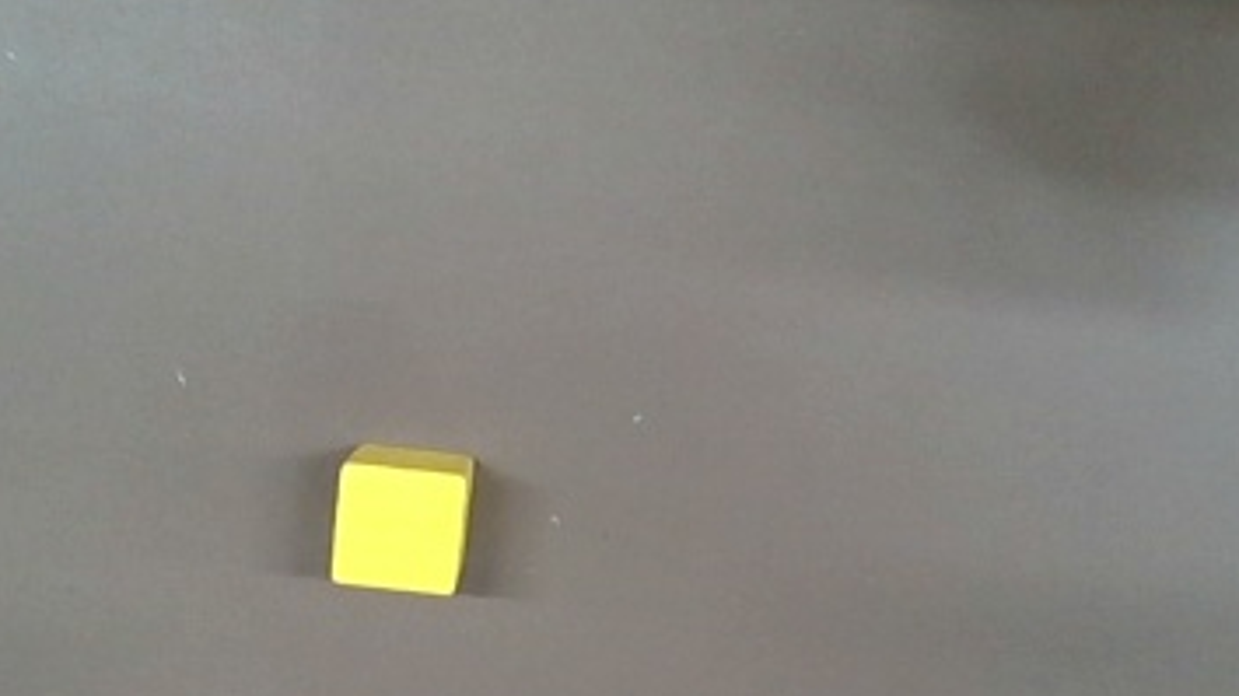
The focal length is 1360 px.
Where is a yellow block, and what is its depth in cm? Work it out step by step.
Pixel: (400, 501)
Endpoints: (392, 590), (410, 448)
Size in pixels = sqrt((410 - 392)**2 + (590 - 448)**2) = 143 px
Actual size ~ 5.7 cm
Distance = focal length * actual size / size in pixels = 1360 * 5.7 / 143 = 54.2 cm
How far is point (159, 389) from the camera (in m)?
0.570
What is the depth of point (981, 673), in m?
0.592
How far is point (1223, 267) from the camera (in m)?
0.551
